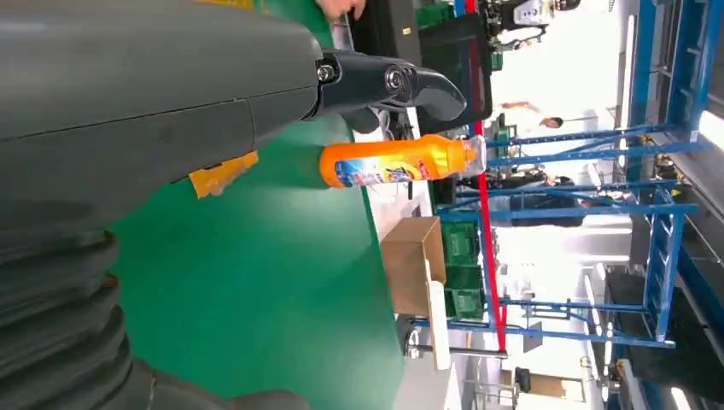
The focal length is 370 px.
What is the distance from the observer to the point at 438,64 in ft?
5.24

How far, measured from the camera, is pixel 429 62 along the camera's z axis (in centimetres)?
160.5
